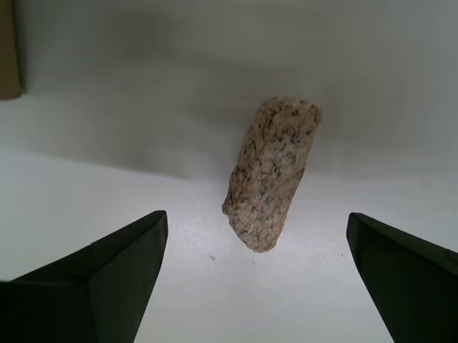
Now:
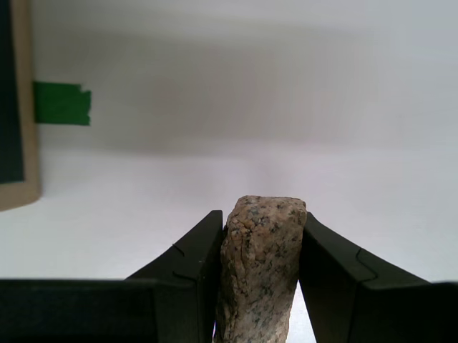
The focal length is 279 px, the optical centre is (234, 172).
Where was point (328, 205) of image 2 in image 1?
[430, 157]
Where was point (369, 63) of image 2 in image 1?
out of view
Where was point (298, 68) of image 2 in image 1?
out of view
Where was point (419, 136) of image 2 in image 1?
out of view
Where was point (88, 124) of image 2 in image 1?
out of view
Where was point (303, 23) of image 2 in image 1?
out of view
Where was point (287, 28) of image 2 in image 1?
out of view
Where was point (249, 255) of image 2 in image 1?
moved
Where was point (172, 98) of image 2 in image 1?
out of view
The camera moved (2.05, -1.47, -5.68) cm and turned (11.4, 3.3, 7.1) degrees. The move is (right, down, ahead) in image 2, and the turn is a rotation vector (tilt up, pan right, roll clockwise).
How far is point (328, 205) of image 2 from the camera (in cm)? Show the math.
In image 1: (430, 157)
Lens distortion: small
Corrected for the turn = (430, 157) rotated by (-11.4, -3.3, -7.1) degrees = (407, 190)
Disparity in x = 407 - 328 = 79 px
Pixels from centre = 407 - 234 = 173 px
Depth = (focal length * move right - pixels from centre * move ahead) / disparity = (279 * 2.05 - 173 * (-5.68)) / 79 = (571.95 - (-982.64)) / 79 = 1554.59 / 79 = 19.7 cm
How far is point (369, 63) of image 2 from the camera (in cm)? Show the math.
In image 1: out of view, so can't triangulate
Depth by eye: about 19.5 cm
